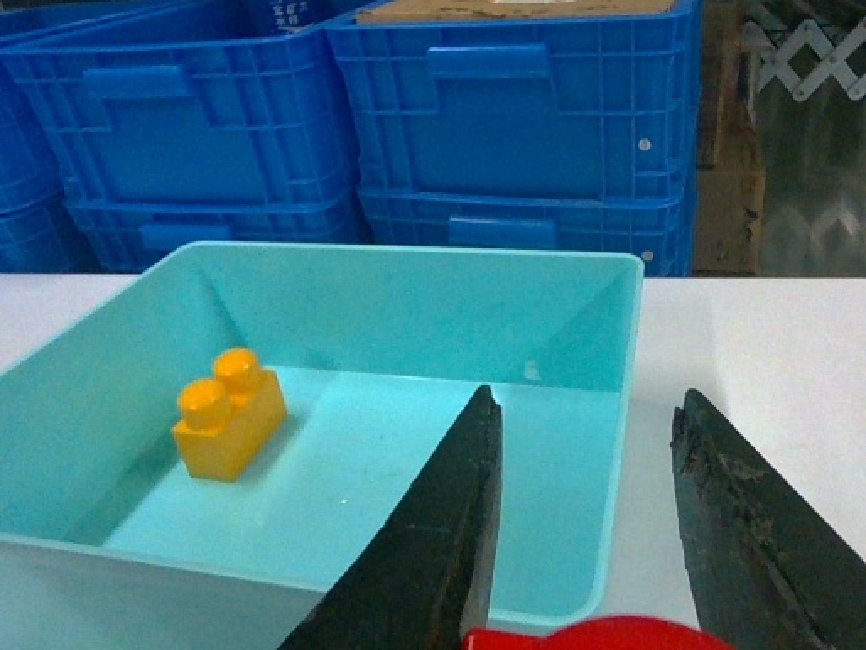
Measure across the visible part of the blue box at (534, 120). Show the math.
True span ≈ 15.4 cm
Edges: (519, 20), (546, 196)
Span in the image = √((546 - 519)² + (196 - 20)²) = 178 px
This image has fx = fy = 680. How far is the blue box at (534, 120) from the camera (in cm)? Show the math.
Distance = focal length · true span / span in the image = 680 · 15.4 / 178 = 58.8 cm
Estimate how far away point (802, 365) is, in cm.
45.5
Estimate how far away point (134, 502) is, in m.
0.39
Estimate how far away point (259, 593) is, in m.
0.22
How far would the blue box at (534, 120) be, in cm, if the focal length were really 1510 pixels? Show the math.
Distance = focal length · true span / span in the image = 1510 · 15.4 / 178 = 130.6 cm
